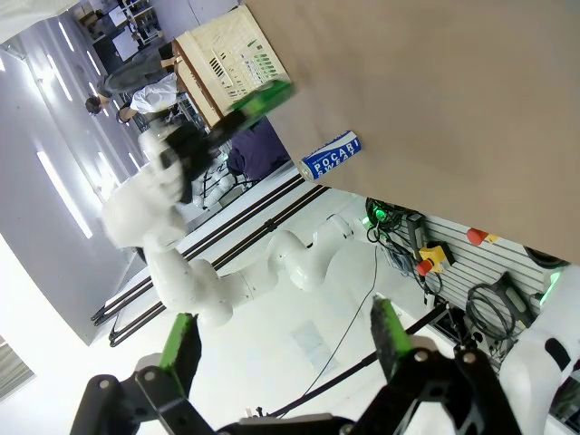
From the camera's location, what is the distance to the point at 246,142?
7.435ft

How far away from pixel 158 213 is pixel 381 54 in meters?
0.442

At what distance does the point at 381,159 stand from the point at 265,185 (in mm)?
1433

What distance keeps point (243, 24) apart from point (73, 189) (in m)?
3.510

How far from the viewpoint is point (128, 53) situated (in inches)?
266.09

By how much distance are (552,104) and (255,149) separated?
2147 mm

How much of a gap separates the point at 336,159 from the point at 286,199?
3.745ft

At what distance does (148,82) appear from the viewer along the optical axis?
276.3 centimetres

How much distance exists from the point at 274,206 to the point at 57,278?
185.4 centimetres

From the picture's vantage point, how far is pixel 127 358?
156.1 cm

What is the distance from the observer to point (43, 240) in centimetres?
217.5

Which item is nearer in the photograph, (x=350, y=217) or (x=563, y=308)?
(x=563, y=308)

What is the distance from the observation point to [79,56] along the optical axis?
6359mm

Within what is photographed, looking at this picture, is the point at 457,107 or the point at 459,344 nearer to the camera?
the point at 457,107

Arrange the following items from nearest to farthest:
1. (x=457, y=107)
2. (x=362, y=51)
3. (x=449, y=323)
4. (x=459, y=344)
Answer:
(x=457, y=107) < (x=362, y=51) < (x=459, y=344) < (x=449, y=323)

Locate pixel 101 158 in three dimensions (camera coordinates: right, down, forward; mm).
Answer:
(-3177, -1133, 4831)

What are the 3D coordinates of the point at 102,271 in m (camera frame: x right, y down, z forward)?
(-1.865, 0.468, 2.879)

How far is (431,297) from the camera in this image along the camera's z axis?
1.200 metres

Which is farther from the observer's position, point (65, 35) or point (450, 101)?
point (65, 35)

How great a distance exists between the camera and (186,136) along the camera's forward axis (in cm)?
52.0

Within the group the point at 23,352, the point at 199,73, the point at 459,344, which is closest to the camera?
the point at 199,73

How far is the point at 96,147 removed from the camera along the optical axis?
4.796 m

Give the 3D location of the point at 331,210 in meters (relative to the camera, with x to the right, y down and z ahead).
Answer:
(0.228, -0.076, 1.743)
